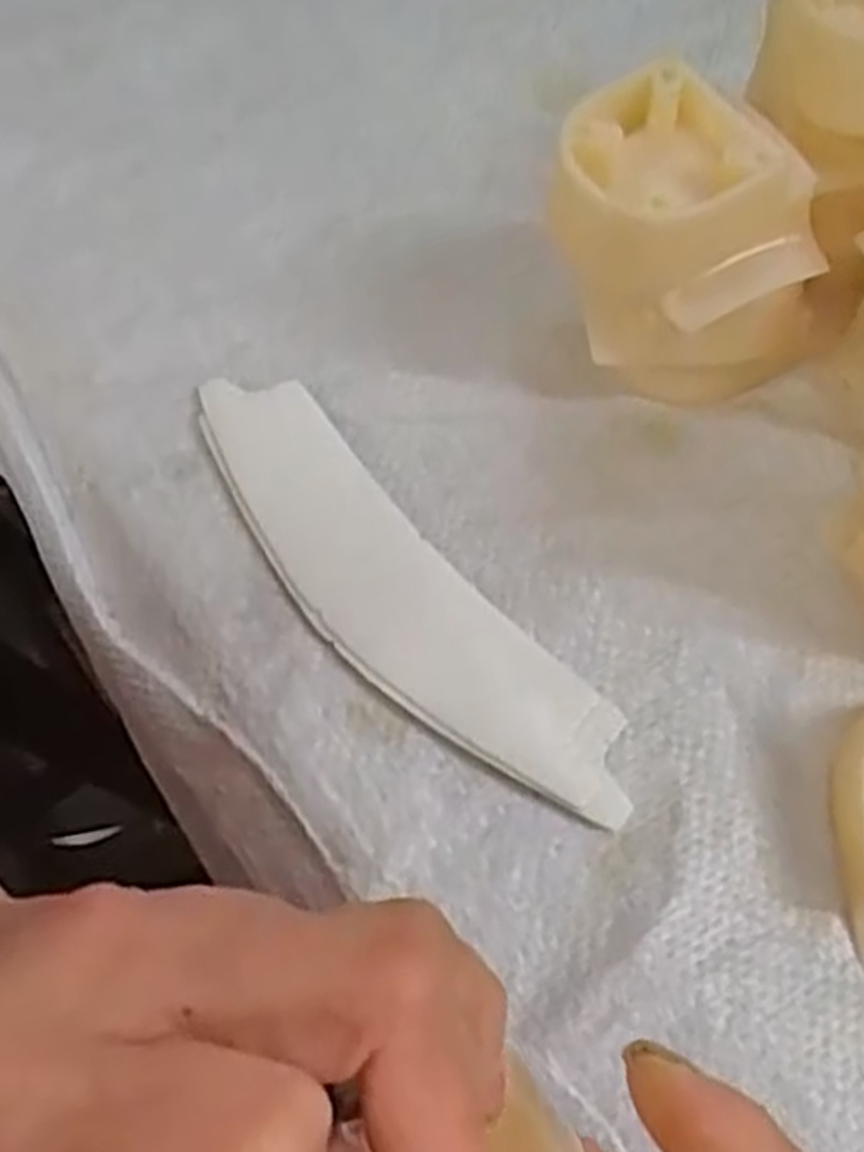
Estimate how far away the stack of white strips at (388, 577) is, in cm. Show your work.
Edge pixels: (198, 393), (620, 830)
Actual size ≈ 15.7 cm
Apparent size = √((620 − 198)² + (830 − 393)²) = 607 px
Focal length ≈ 1090 px
Depth = focal length × actual size / apparent size = 1090 × 15.7 / 607 = 28.2 cm
